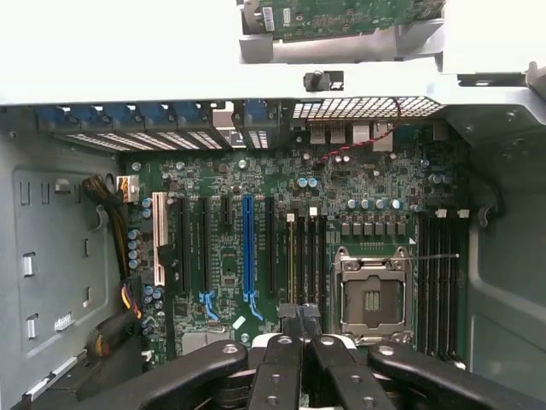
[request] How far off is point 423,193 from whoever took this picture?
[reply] 31.7 cm
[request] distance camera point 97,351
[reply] 25.5 cm
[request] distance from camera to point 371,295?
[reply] 31.9 cm
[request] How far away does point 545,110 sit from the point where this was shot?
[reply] 18.2 cm
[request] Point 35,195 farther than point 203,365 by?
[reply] 11.7 cm
